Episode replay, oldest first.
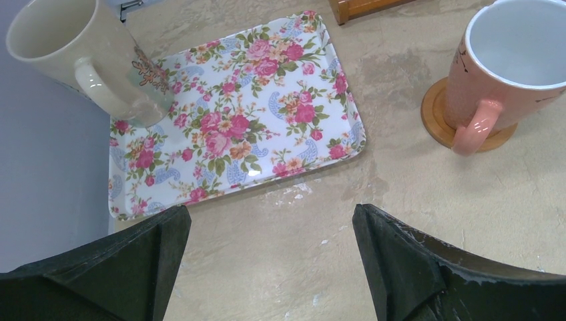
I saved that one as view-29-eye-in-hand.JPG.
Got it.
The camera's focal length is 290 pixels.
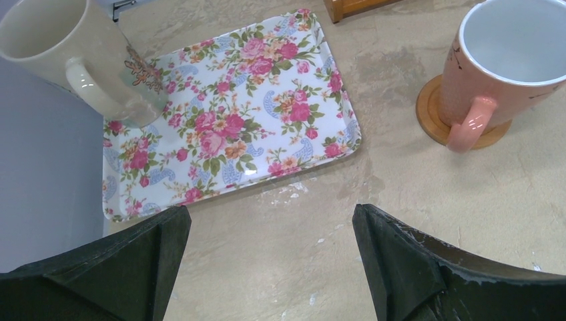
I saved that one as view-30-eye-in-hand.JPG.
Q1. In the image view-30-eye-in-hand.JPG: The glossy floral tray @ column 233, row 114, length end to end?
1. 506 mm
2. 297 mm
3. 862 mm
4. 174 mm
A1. 2.

